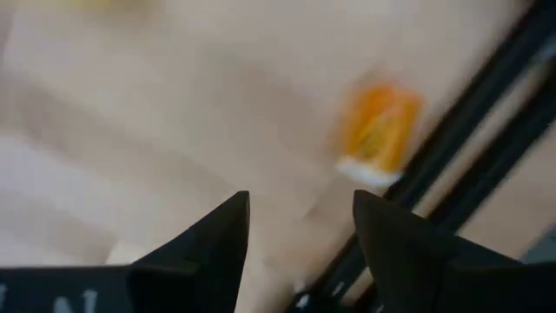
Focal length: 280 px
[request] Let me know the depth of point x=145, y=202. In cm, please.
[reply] 24.6
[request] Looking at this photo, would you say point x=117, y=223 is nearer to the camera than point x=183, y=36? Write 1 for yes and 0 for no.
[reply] 0
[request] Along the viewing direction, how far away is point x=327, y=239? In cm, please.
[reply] 27.7
